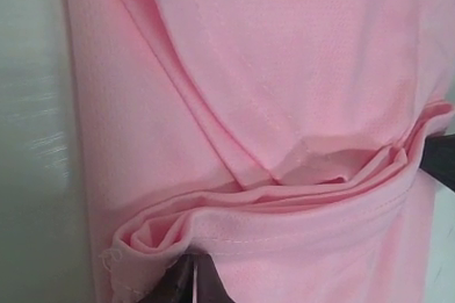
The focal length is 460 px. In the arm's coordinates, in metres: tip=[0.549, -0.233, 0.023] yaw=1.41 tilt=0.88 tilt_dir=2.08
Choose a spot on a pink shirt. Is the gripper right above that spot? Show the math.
Pink shirt: pixel (304, 65)
Going straight down, the gripper lands at: (186, 257)
Gap right in the image ~ 0.051 m
Gap up in the image ~ 0.059 m
Image right, in the arm's axes = (cos(yaw), sin(yaw)) = (cos(1.41), sin(1.41)) = (0.160, 0.987)
Image up, in the arm's axes = (-sin(yaw), cos(yaw)) = (-0.987, 0.160)
Move = gap right * image right + gap up * image up = 0.051 * (0.160, 0.987) + 0.059 * (-0.987, 0.160) = (-0.050, 0.060) m
Target = tip + move = (0.549, -0.233) + (-0.050, 0.060) = (0.499, -0.173) m
Distance to move = sqrt((-0.050)**2 + 0.060**2) = 0.078 m
Lined up (within 0.02 m)? 0.078 >= 0.02, so no
